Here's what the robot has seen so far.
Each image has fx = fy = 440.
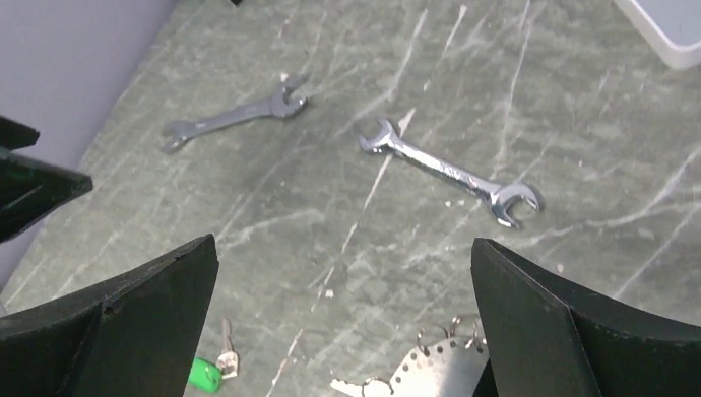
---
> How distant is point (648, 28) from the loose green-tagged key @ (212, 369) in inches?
Around 17.2 inches
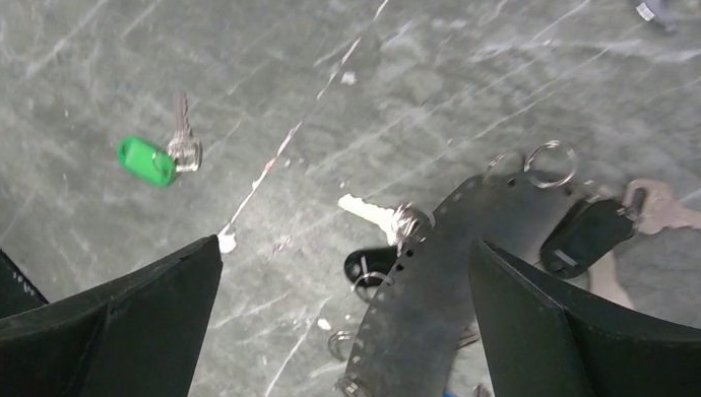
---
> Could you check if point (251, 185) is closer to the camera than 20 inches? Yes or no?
Yes
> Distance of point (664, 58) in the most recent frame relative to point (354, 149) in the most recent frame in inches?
Around 6.3 inches
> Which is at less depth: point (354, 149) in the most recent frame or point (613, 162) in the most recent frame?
Point (613, 162) in the most recent frame
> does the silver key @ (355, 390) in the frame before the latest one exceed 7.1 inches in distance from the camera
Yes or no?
Yes
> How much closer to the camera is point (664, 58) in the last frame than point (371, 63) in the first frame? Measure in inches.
9.2 inches
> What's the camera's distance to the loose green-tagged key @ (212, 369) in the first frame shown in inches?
Around 15.5 inches
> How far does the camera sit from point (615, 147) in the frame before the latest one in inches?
Around 11.6 inches
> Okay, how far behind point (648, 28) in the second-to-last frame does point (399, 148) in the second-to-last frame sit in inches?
Around 3.2 inches
